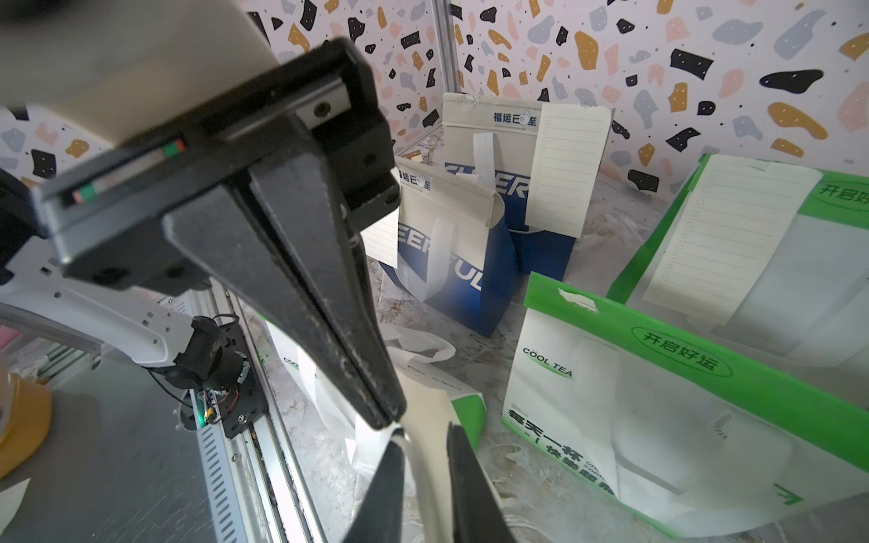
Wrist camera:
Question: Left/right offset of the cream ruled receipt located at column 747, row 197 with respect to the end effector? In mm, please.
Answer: 261 mm right

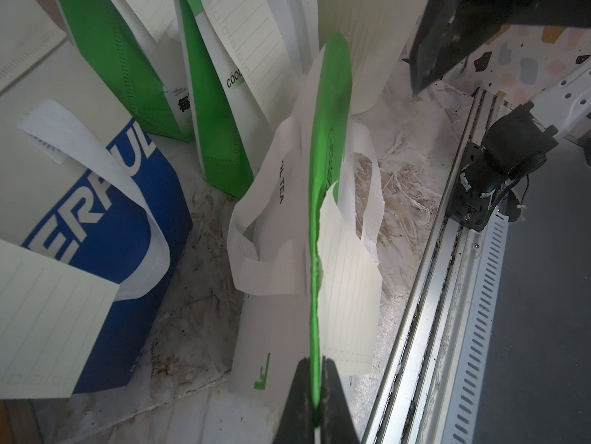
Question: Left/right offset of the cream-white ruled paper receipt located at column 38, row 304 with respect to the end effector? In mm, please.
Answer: 165 mm left

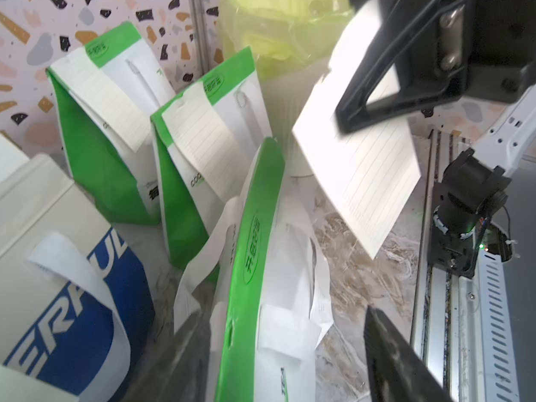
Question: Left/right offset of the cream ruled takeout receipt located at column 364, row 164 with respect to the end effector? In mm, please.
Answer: 38 mm right

